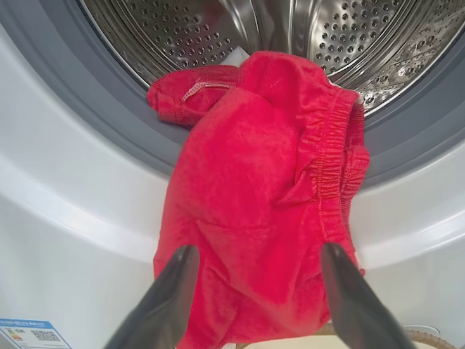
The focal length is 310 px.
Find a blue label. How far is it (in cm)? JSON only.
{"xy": [34, 336], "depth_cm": 38.2}
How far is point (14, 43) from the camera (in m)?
0.167
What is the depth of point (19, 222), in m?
0.240
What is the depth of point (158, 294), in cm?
7.9
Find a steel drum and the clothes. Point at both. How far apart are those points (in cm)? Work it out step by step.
Steel drum: pixel (296, 18), depth ≈ 46.4 cm
Clothes: pixel (259, 190), depth ≈ 19.8 cm
Offset across the image ≈ 27.6 cm
Depth offset = 46.4 − 19.8 = 26.6 cm
Straight-line distance = √(offset across the image² + depth offset²) = √(27.6² + 26.6²) = 38.3 cm
